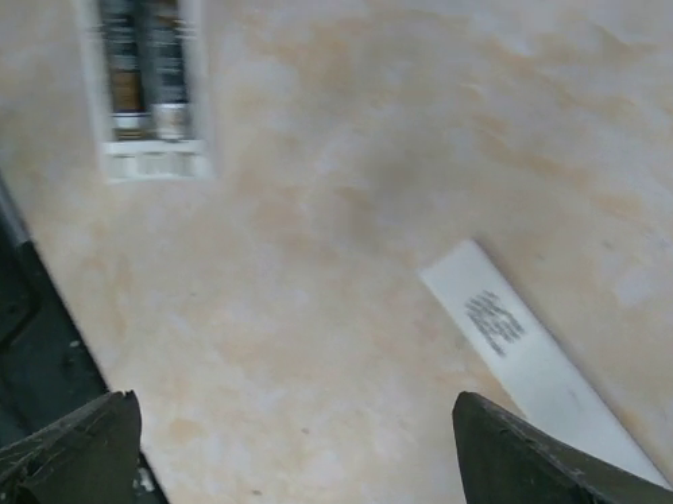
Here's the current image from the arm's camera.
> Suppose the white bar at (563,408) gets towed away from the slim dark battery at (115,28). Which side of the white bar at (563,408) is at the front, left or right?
right
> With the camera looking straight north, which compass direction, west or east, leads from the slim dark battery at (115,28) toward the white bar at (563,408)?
east
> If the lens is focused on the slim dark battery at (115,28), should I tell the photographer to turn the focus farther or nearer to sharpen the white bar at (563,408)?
farther
